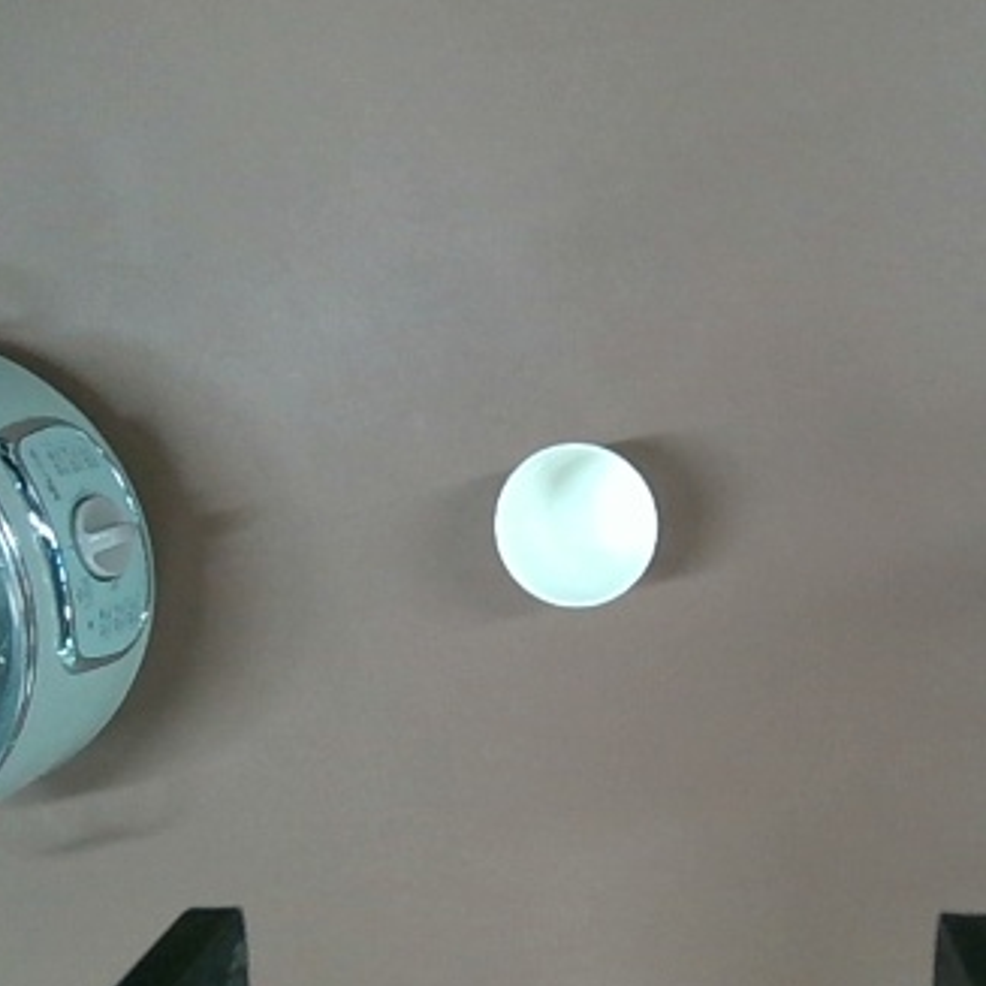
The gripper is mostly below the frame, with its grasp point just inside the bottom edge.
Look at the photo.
- Relative to my gripper, is the white cup on the left or the right?
- Left.
- How far in front of the end effector tip, along its axis, is the white cup?
- Approx. 42.4 cm.
